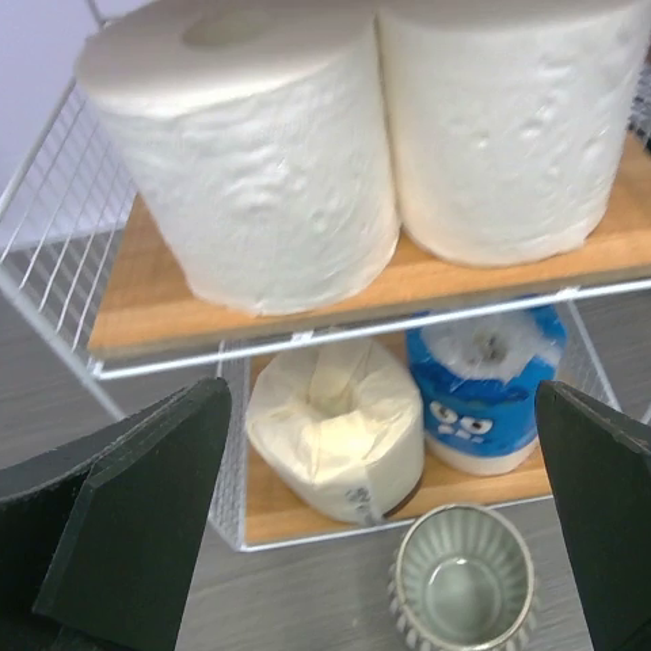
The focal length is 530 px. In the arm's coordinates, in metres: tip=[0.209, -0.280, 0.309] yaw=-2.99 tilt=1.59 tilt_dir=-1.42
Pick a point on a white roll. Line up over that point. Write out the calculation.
White roll: pixel (240, 109)
Going straight down, the gripper lands at: (412, 602)
Gap right in the picture ~ -0.040 m
Gap up in the picture ~ 0.074 m
Picture right, in the arm's axes = (cos(yaw), sin(yaw)) = (cos(-2.99), sin(-2.99)) = (-0.989, -0.151)
Picture up, in the arm's axes = (-sin(yaw), cos(yaw)) = (0.151, -0.989)
Move = gap right * picture right + gap up * picture up = -0.040 * (-0.989, -0.151) + 0.074 * (0.151, -0.989) = (0.051, -0.067) m
Goal = tip + move = (0.209, -0.280) + (0.051, -0.067) = (0.260, -0.347) m
Length of the move = sqrt(0.051**2 + (-0.067)**2) = 0.084 m
Lined up already (within 0.02 m)? 0.084 >= 0.02, so no
